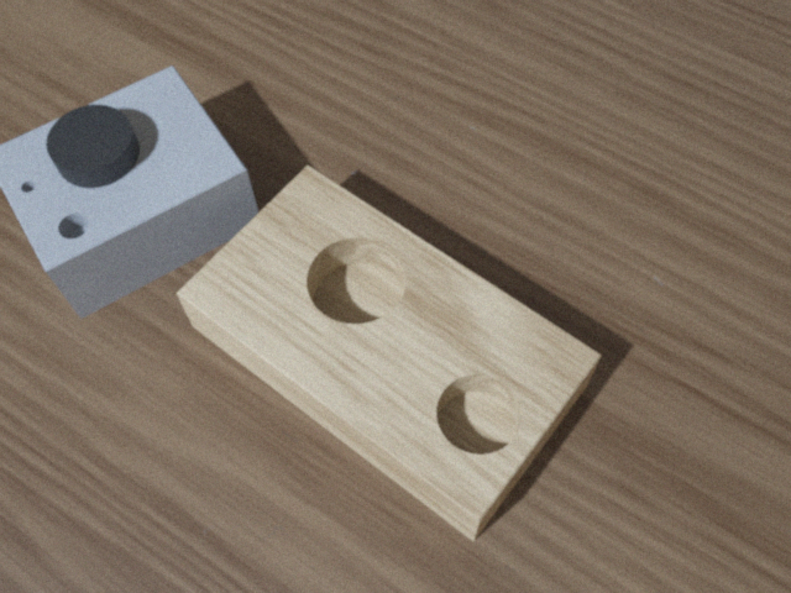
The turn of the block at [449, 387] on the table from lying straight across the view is 38°.
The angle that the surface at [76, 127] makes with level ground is 0°.
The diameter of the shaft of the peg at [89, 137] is 1 inch.
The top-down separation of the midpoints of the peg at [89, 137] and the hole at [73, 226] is 1 inch.
